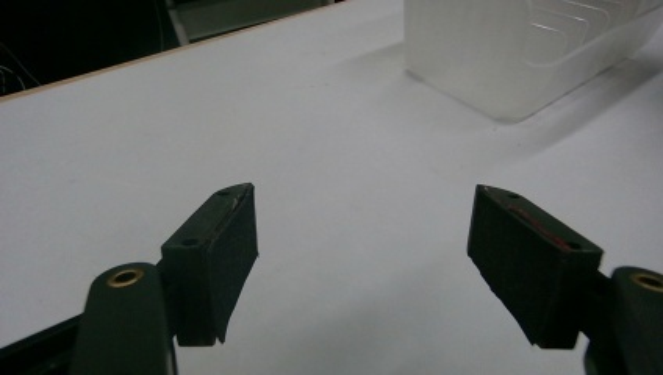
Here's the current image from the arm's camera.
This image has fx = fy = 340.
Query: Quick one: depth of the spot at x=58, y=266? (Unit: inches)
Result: ~7.6in
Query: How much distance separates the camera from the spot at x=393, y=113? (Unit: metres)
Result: ~0.279m
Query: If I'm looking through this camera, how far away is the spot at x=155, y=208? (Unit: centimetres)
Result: ~22.1cm
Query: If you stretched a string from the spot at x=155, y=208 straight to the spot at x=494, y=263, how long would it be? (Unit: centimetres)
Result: ~20.7cm
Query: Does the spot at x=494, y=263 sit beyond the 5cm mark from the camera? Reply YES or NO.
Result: YES
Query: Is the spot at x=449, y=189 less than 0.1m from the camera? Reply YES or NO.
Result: NO
